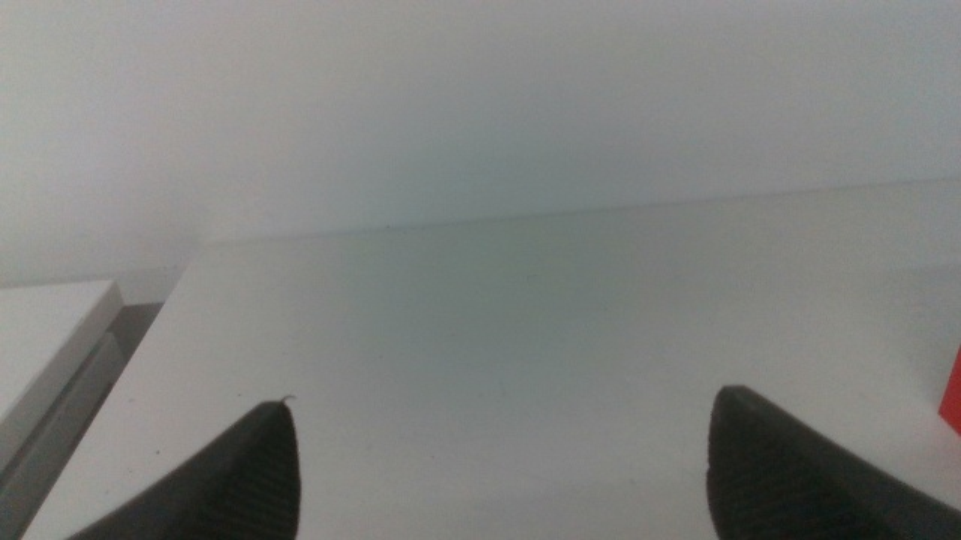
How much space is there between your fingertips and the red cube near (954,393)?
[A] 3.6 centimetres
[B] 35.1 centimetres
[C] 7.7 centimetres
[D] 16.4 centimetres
[B]
